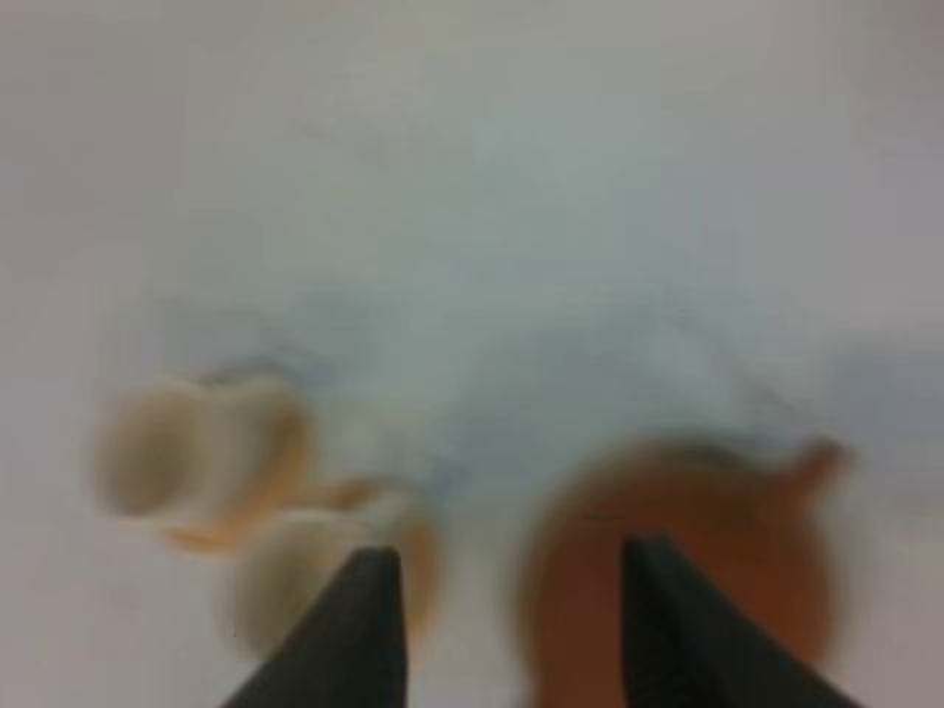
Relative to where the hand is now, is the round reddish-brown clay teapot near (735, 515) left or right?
Going by the photo, right.
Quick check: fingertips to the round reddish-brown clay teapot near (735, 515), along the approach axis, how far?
Estimated 164 mm.
